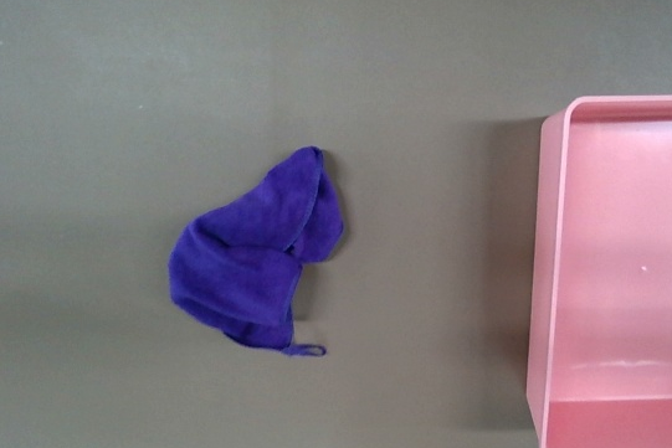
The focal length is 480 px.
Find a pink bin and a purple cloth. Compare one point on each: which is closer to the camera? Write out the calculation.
Pink bin: pixel (663, 319), depth: about 50.7 cm
Purple cloth: pixel (239, 257), depth: about 43.4 cm
Depths: 43.4 < 50.7
Closer to the camera: purple cloth
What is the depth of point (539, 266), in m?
0.459
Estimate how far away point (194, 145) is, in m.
0.459
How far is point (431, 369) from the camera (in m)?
0.531
